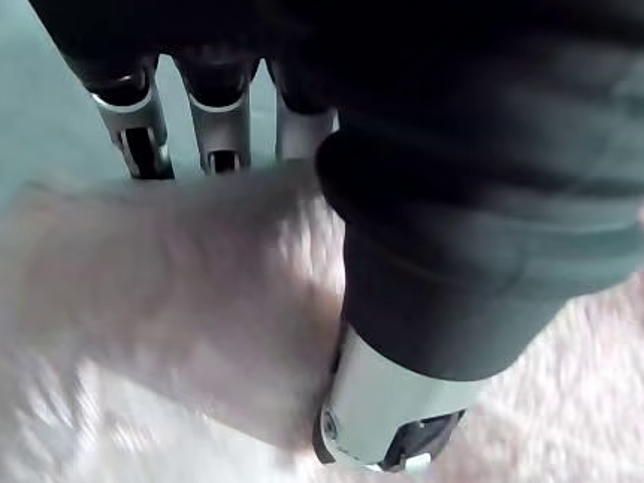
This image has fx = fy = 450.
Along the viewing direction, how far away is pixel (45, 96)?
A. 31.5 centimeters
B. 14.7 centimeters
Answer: B. 14.7 centimeters
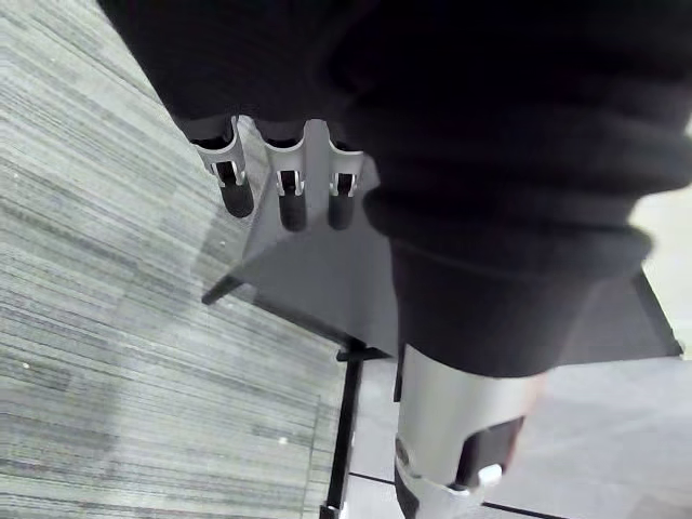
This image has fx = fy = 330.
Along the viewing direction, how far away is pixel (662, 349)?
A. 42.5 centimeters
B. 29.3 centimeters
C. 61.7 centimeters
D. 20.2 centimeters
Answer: A. 42.5 centimeters
